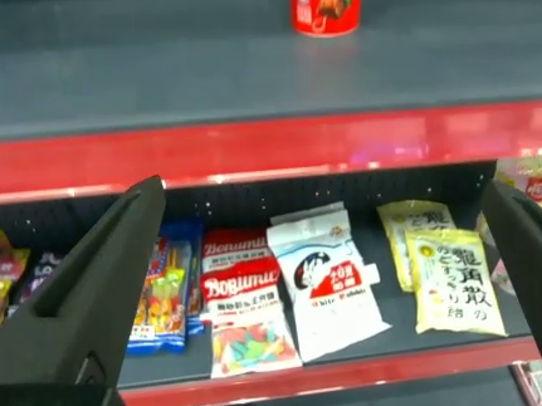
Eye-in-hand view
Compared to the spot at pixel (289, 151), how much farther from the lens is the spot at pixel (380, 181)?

Approximately 18.0 in.

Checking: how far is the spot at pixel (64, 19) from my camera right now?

Approximately 18.3 in.

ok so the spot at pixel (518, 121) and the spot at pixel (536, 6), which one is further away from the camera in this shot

The spot at pixel (536, 6).

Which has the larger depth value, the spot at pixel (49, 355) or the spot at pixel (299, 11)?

The spot at pixel (299, 11).

